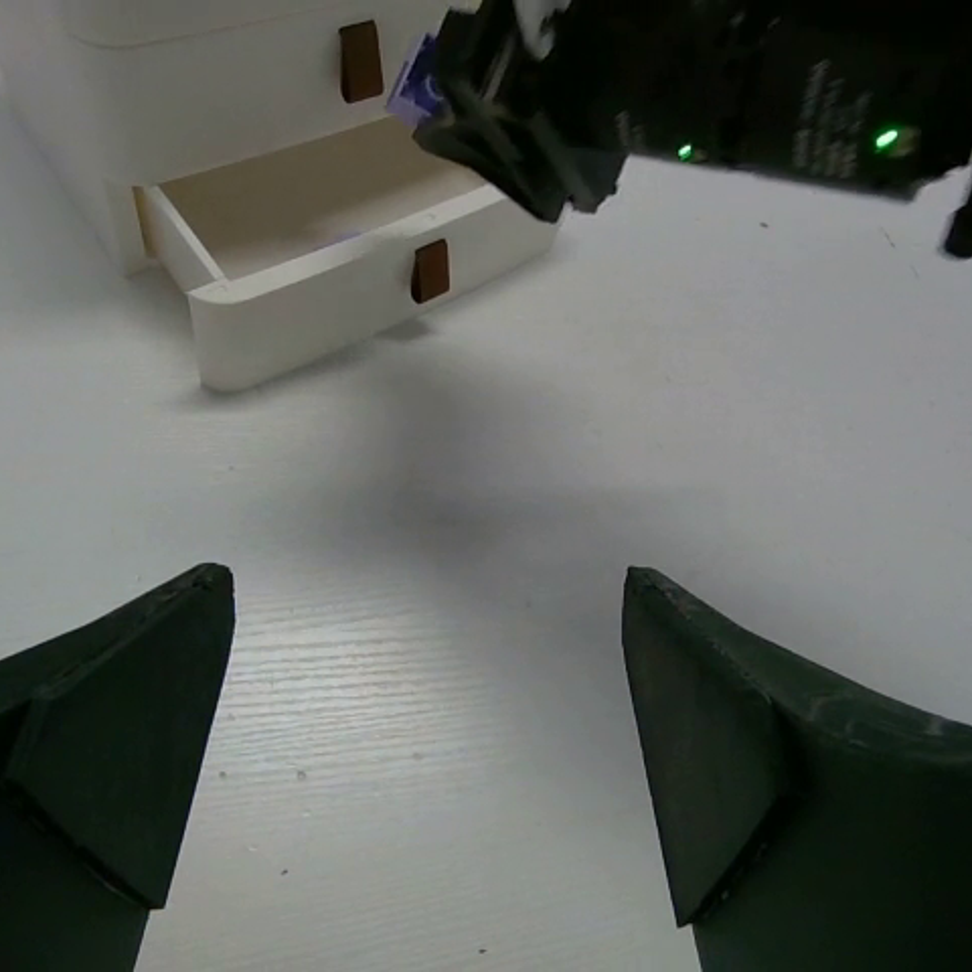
forward distance from fingertips along the gripper's pointing direction to the drawer at (327, 304):
265 mm.
L/R of the drawer at (327, 304) w.r.t. gripper:
Left.
lateral gap from the jaws to the held lego at (414, 82):
Left 13 mm.
gripper advance to level with the held lego at (414, 82):
260 mm.
